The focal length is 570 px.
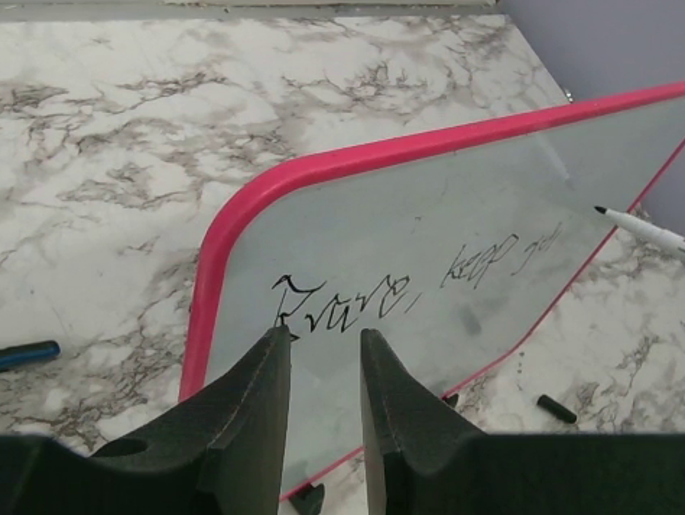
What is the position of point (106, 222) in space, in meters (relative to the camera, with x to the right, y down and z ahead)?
(-0.172, -0.026, 0.415)

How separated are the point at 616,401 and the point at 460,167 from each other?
484mm

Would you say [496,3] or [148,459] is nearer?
[148,459]

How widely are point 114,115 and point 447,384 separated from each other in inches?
13.38

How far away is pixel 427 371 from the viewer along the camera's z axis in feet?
1.168

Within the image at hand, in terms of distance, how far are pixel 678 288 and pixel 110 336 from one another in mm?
690

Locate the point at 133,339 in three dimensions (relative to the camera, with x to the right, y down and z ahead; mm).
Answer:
(-142, 56, 385)

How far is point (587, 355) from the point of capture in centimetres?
58.6

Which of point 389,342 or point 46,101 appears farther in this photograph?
point 46,101

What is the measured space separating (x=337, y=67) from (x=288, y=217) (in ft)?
1.663

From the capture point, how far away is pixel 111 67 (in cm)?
48.3

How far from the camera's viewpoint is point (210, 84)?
52.3 centimetres

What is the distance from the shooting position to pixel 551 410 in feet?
1.712

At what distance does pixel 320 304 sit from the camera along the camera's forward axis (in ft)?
0.653

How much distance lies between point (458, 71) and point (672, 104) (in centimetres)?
45.7

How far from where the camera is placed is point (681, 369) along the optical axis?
64.9 cm

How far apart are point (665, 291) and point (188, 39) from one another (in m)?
0.634

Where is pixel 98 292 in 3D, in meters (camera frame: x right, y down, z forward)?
(-0.167, 0.024, 0.389)

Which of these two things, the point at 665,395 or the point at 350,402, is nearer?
the point at 350,402

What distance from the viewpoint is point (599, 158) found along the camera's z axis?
0.280 metres

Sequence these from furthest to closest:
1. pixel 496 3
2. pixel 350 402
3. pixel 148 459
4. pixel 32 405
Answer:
pixel 496 3 → pixel 32 405 → pixel 350 402 → pixel 148 459

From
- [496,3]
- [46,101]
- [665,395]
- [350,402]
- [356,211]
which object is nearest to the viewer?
[356,211]

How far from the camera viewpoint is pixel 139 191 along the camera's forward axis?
43.9 cm
